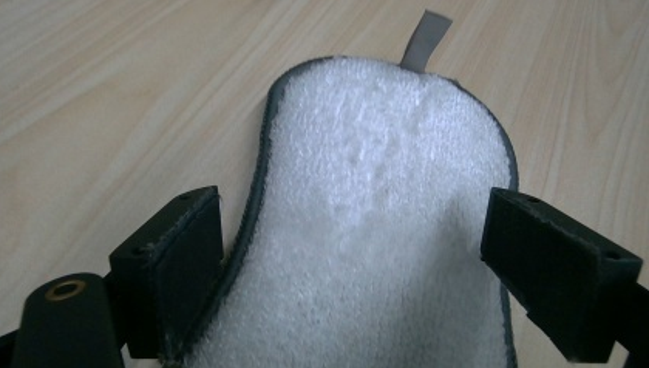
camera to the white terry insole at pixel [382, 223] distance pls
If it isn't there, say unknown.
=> 10.1 cm from the camera.
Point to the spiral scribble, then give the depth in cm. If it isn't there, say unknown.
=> unknown
